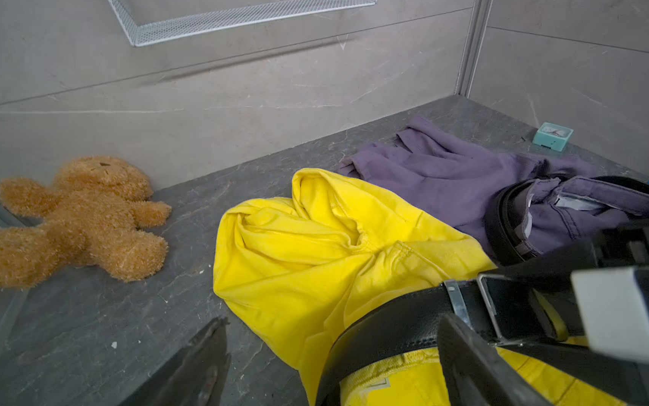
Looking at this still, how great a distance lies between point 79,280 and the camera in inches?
17.89

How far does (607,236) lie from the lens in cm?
15.8

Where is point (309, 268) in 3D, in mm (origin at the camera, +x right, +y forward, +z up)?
(-22, 382, -88)

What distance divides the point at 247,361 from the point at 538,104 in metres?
0.865

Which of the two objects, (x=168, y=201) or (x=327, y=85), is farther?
(x=327, y=85)

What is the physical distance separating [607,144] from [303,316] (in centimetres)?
75.3

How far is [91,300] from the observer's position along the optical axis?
16.69 inches

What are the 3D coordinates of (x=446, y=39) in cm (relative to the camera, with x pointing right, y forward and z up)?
(36.1, 71.2, 45.2)

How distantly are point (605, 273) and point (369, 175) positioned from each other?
0.377 metres

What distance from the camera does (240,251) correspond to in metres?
0.409

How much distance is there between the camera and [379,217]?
0.387 meters

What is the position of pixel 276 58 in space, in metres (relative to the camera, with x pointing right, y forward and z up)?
(-0.108, 0.566, 0.309)

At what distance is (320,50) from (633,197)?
24.82 inches

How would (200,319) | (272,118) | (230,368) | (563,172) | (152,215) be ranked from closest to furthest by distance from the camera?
(230,368)
(200,319)
(563,172)
(152,215)
(272,118)

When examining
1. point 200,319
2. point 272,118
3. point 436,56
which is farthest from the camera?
point 436,56

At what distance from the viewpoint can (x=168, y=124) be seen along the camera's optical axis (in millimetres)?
555

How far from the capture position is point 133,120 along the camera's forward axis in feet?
1.730

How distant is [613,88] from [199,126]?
36.11 inches

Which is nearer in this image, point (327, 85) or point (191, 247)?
point (191, 247)

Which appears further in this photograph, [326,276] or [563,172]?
[563,172]

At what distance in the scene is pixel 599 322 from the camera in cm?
10.0

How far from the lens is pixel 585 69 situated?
545 mm

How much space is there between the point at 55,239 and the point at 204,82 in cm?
35.4
